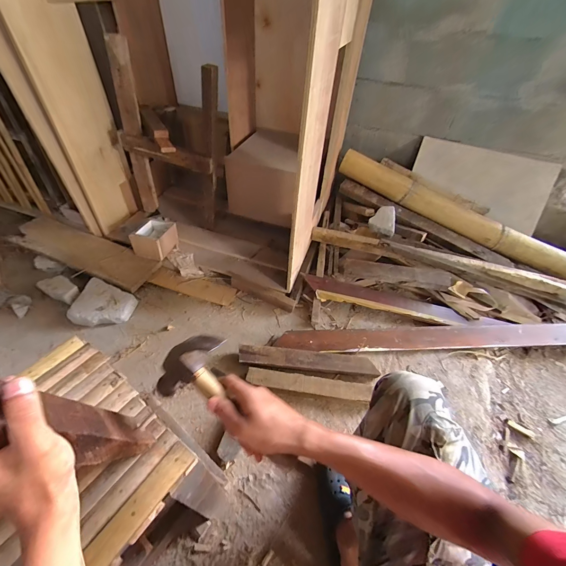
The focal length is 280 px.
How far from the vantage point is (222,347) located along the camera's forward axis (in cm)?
104.2

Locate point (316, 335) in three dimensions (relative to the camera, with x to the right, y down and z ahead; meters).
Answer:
(0.125, 0.195, 1.043)

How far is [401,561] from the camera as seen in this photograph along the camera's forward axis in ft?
1.288

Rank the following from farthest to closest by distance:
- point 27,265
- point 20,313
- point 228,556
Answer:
point 27,265
point 20,313
point 228,556

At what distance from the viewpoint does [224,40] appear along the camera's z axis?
105.1 centimetres

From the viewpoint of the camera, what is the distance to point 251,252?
1.268 m

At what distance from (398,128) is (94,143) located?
53.85 inches

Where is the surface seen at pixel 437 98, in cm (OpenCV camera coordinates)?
(67.3, -80.5, 122.8)

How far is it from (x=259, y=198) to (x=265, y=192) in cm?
5.8

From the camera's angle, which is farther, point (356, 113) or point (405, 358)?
point (356, 113)

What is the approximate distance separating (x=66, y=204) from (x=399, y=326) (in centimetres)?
160.7

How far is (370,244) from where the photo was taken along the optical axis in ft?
4.103

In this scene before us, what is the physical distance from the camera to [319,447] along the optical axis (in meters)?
0.331

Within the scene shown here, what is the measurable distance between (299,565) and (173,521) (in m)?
0.308

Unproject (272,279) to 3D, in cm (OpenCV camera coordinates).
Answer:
(-4.6, -1.5, 121.4)

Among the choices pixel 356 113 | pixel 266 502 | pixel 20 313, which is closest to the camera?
pixel 266 502

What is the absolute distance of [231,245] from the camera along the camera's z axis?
4.194 ft

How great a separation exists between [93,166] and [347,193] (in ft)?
3.812

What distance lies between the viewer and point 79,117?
1.074m

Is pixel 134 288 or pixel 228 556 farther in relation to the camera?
pixel 134 288

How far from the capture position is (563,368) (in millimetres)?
1124

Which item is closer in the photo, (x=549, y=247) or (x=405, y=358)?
(x=405, y=358)

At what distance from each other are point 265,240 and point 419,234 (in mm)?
725
